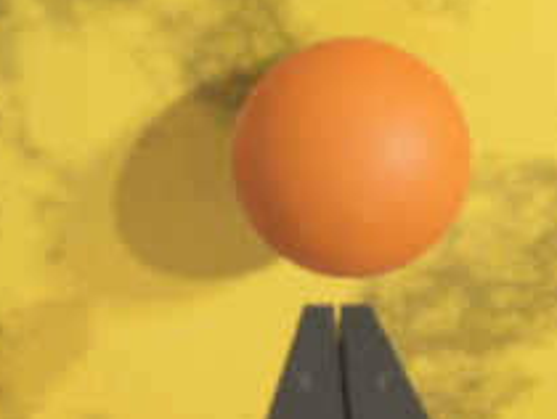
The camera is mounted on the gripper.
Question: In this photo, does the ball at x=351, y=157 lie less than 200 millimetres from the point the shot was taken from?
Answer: Yes

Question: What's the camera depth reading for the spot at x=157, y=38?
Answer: Roughly 154 millimetres.

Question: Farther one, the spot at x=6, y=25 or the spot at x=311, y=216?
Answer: That's the spot at x=6, y=25.

